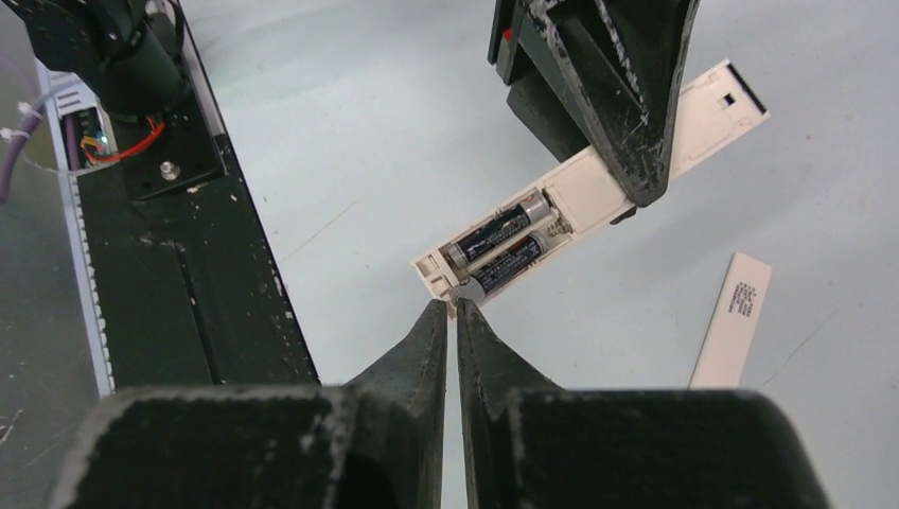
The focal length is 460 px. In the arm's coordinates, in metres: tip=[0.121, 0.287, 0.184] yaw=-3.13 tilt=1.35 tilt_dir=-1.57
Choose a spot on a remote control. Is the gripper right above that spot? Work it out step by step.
Remote control: at (594, 202)
Where the gripper would land: (450, 396)
Error right in the image: about 0.054 m
Error up in the image: about 0.043 m
Image right, in the arm's axes = (cos(yaw), sin(yaw)) = (cos(-3.13), sin(-3.13)) = (-1.000, -0.012)
Image up, in the arm's axes = (-sin(yaw), cos(yaw)) = (0.012, -1.000)
Move = error right * image right + error up * image up = 0.054 * (-1.000, -0.012) + 0.043 * (0.012, -1.000) = (-0.053, -0.044) m
Target = tip + move = (0.121, 0.287) + (-0.053, -0.044) = (0.068, 0.243) m
Distance to move = sqrt((-0.053)^2 + (-0.044)^2) = 0.069 m
Lined up (within 0.02 m)? 0.069 >= 0.02, so no
